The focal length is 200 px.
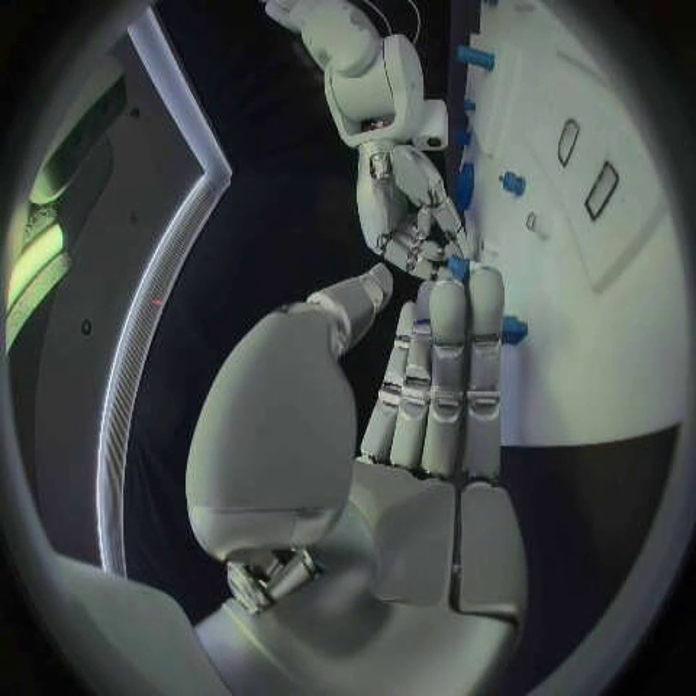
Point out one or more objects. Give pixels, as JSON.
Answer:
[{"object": "curved white-edged panel", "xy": [161, 277]}]

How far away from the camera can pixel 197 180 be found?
3.145 feet

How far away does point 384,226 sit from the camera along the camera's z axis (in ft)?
0.62

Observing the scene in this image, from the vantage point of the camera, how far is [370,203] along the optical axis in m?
0.18

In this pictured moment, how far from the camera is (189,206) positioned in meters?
0.98

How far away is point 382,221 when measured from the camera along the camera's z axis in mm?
187

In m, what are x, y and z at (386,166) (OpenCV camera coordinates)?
(0.036, -0.142, 0.159)

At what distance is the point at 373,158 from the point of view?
0.520 feet

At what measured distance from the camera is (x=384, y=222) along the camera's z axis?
0.613 feet

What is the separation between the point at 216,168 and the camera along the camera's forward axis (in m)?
1.01
